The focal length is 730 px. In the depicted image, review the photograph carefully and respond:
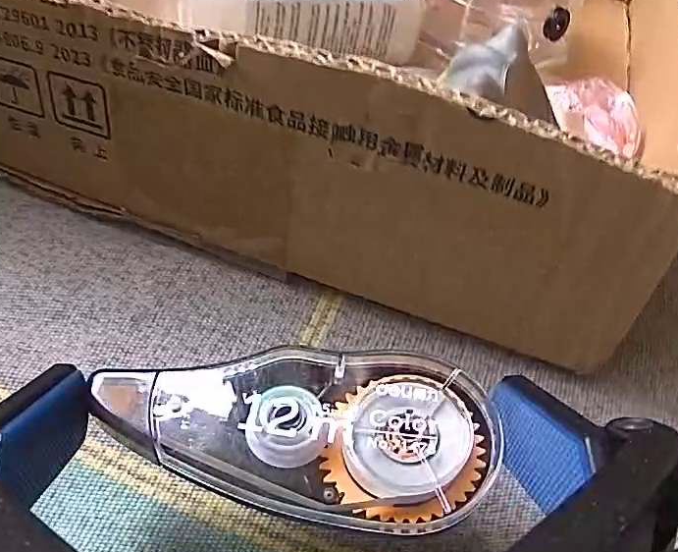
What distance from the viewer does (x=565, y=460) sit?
108mm

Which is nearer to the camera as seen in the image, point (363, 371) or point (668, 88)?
point (363, 371)

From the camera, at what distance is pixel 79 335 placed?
0.20 m

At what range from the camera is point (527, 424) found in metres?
0.12

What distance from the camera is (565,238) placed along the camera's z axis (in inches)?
6.61

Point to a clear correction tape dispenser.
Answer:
[317, 442]

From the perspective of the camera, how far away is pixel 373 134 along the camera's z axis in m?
0.17

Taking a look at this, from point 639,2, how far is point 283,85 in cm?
23.7

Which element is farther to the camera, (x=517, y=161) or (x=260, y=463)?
(x=517, y=161)

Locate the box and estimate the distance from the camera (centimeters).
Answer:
[317,167], 17.8 centimeters

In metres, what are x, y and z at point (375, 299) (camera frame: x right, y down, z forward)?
(0.010, 0.007, 0.207)

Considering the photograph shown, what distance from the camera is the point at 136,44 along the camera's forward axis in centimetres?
16.9

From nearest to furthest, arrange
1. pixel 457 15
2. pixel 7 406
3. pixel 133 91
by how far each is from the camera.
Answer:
pixel 7 406, pixel 133 91, pixel 457 15

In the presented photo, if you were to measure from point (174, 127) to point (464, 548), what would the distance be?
0.13 meters

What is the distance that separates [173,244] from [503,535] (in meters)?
0.13

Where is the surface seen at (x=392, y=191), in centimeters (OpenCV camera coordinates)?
(1.3, -2.0, 17.5)

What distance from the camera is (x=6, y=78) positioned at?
19.3 cm

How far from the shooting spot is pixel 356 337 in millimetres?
208

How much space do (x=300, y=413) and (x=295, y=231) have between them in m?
0.07
